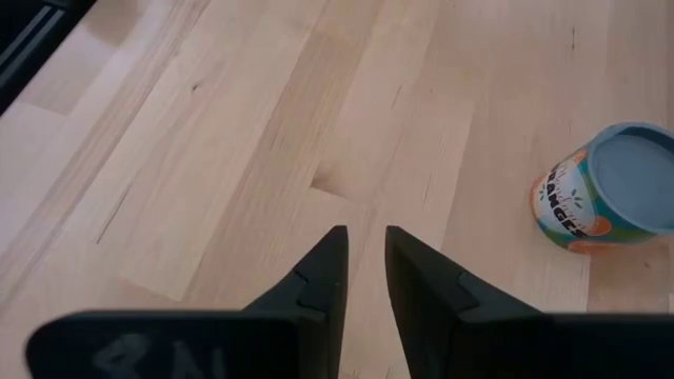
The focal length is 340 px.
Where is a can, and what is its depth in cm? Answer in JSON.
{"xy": [602, 195], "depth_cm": 17.4}
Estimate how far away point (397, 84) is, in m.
0.264
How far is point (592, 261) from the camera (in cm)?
21.9
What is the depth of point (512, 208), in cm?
23.0
